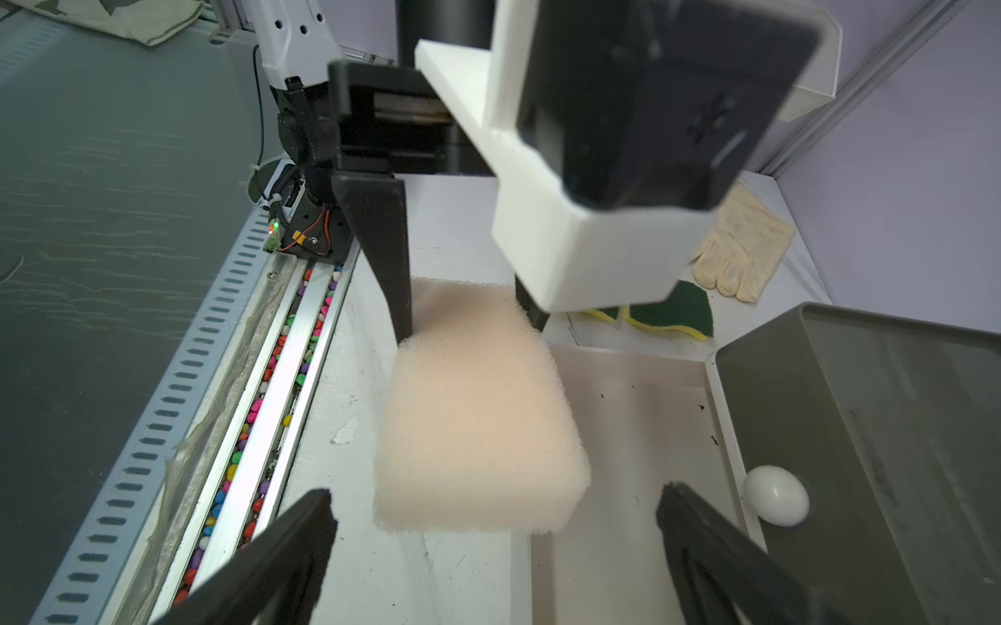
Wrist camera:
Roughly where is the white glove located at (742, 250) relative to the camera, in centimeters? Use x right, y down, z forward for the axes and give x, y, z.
39.2, -8.1, 55.5
